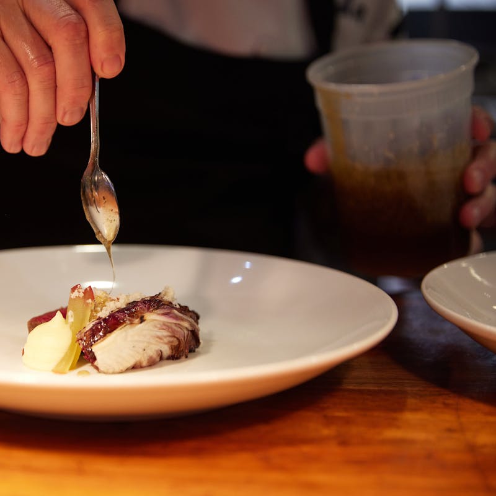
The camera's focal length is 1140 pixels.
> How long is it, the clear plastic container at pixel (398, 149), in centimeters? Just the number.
13.9
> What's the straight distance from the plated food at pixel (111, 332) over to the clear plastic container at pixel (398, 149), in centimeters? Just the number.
22.5
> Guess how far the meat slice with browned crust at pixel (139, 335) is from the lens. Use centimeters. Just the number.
54.6
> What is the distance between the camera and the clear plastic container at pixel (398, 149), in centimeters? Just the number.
66.3
